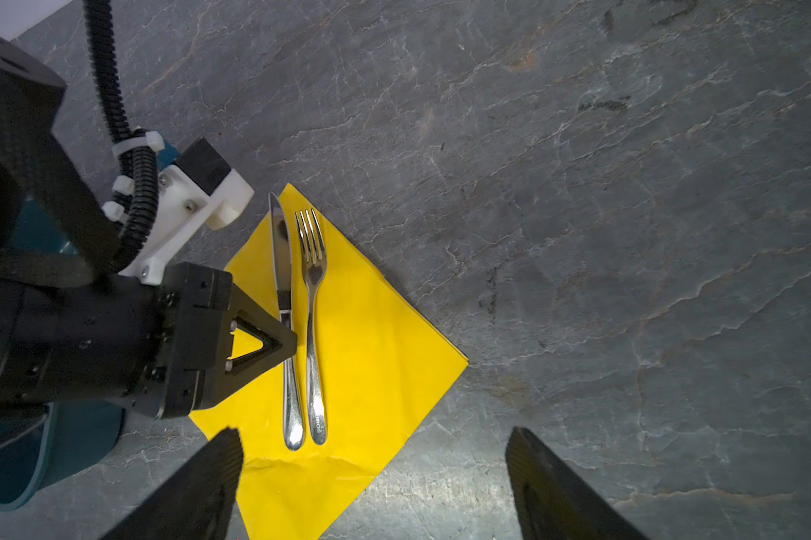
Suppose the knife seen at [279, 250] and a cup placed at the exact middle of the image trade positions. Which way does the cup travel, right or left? left
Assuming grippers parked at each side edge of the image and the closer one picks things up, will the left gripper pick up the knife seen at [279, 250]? yes
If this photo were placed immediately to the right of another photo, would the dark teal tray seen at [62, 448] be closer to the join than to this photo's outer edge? yes
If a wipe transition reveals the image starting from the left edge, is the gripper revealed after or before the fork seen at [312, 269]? after
